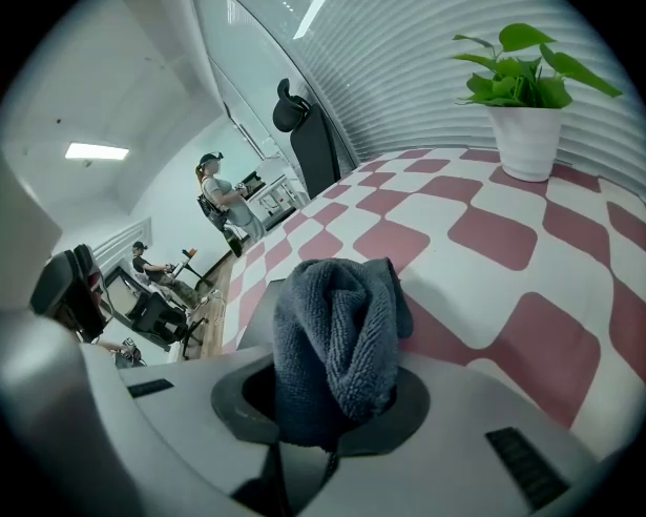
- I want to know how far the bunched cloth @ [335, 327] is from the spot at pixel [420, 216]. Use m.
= 0.182
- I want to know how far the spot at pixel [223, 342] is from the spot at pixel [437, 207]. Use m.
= 0.364
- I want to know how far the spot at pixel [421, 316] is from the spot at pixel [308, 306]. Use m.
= 0.095
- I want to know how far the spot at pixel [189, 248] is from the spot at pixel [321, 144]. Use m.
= 3.910
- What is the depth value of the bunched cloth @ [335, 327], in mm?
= 64
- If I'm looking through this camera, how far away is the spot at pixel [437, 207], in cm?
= 17.2
